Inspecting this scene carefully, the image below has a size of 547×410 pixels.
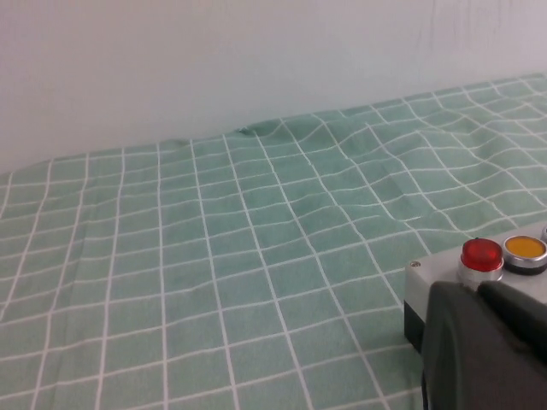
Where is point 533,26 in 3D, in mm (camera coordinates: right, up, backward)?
(389, 271, -764)

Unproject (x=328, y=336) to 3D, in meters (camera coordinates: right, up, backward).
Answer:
(0.046, -0.096, -0.395)

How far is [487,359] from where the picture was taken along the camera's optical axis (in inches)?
3.14

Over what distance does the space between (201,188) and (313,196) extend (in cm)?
14.1

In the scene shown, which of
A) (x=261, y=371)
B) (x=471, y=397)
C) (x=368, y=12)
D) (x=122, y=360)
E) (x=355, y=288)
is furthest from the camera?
(x=368, y=12)

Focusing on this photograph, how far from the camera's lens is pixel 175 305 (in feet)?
1.475

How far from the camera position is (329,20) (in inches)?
27.66

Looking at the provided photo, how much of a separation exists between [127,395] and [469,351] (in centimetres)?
33.8

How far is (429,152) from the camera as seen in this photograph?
24.55 inches

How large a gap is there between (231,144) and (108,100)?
0.177 m

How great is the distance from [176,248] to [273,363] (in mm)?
189

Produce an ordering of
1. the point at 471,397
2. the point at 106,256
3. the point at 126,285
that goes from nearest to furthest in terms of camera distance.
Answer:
the point at 471,397 < the point at 126,285 < the point at 106,256

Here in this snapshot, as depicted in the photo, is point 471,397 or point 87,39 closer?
point 471,397

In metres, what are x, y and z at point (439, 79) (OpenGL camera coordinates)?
(0.256, 0.198, -0.777)

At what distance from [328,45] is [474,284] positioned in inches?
19.06

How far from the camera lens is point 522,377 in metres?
0.074

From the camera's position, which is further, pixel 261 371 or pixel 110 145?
pixel 110 145

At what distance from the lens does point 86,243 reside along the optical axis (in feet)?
1.821

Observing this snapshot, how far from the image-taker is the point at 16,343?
43.4 cm

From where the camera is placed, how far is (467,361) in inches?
3.09

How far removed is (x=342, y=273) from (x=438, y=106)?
39.1cm

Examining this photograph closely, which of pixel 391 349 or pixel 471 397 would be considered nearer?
pixel 471 397

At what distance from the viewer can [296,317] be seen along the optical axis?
0.418m
